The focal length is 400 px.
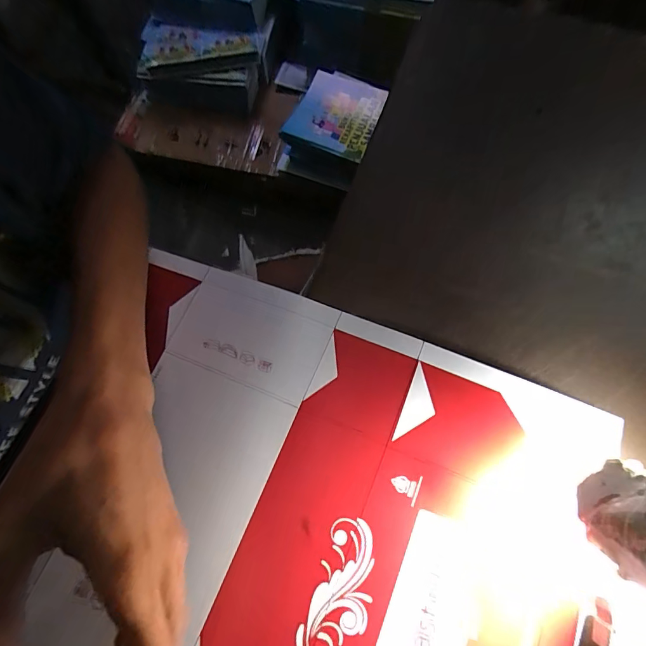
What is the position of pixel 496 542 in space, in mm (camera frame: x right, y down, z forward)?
(109, 138, 251)

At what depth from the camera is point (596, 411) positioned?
0.275 meters

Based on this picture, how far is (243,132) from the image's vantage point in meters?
1.150

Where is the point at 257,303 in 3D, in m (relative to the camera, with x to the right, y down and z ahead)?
(-0.052, -0.015, 0.316)

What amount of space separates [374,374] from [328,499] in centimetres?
8.9

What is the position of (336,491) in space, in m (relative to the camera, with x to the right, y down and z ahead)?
(0.009, 0.111, 0.263)

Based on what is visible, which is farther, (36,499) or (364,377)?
(364,377)

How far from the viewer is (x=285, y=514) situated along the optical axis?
261mm

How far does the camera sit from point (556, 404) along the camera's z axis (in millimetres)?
277

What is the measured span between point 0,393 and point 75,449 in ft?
0.385

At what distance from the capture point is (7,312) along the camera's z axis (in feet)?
0.801

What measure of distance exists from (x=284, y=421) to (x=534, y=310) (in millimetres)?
203

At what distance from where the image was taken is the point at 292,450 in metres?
0.274

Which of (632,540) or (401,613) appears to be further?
(401,613)

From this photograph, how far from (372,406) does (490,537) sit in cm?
10.8

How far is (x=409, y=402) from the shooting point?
0.920 feet

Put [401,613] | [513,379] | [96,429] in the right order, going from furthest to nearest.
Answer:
[513,379] > [401,613] > [96,429]

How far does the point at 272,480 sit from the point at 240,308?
0.132 metres

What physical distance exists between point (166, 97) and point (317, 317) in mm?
1172

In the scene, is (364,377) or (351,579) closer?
(351,579)

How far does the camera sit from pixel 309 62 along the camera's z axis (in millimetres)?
1155

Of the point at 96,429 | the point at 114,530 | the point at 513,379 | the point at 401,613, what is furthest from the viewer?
the point at 513,379

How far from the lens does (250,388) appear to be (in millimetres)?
293
